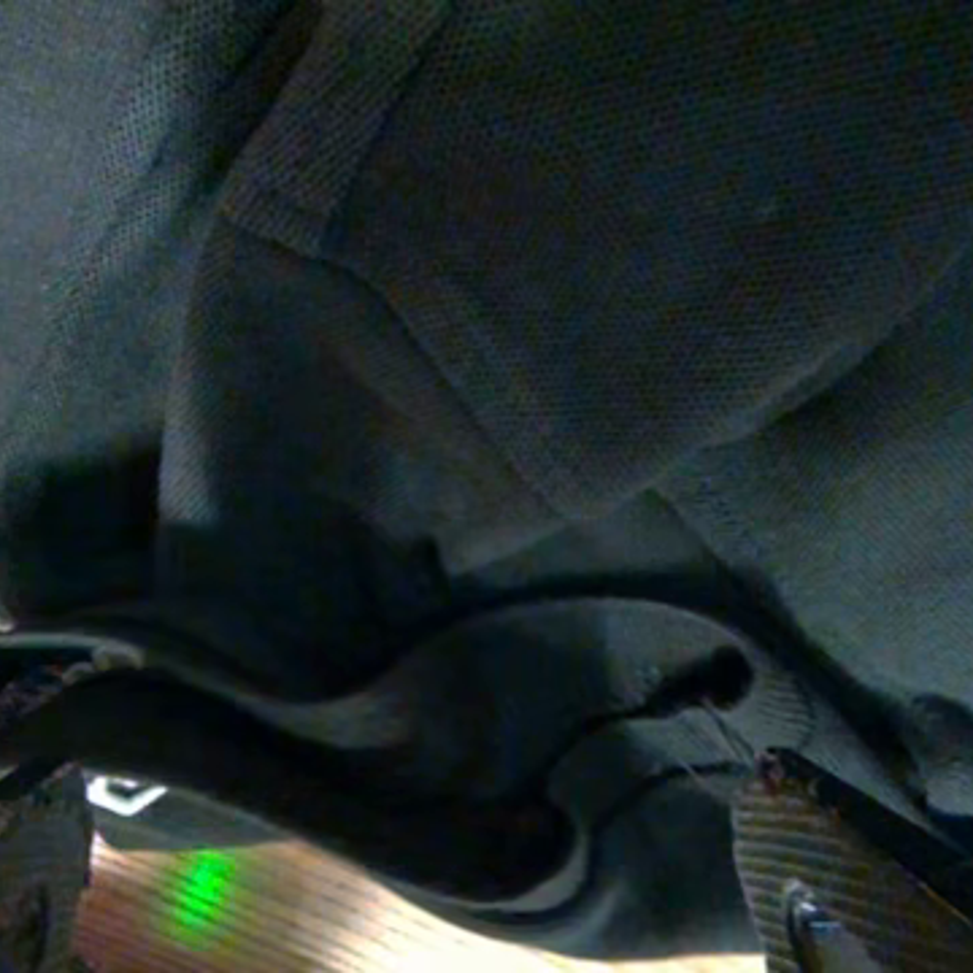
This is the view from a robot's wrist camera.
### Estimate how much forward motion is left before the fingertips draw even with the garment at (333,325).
30 mm forward.

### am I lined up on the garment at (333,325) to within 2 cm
No

